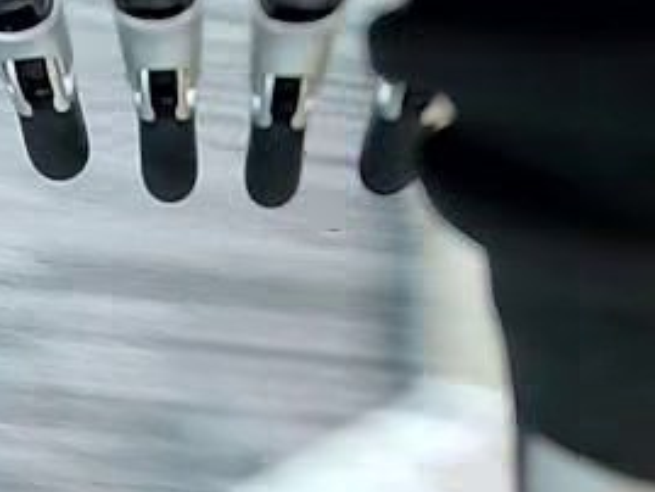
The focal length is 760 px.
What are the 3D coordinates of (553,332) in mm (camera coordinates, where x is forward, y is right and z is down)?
(71, 21, 8)

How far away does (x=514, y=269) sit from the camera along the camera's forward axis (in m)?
0.070

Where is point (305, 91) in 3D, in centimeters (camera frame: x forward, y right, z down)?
(18.8, -0.6, -3.7)

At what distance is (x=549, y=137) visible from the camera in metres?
0.064

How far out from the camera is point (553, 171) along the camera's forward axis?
0.215ft

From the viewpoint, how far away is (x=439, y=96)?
6.9 centimetres

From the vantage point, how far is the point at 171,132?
199mm

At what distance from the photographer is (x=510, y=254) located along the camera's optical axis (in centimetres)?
6.9

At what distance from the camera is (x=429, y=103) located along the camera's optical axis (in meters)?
0.148

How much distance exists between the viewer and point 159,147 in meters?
0.203

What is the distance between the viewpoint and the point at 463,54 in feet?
0.211

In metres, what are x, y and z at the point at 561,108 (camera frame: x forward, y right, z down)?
(0.061, 0.018, -0.011)
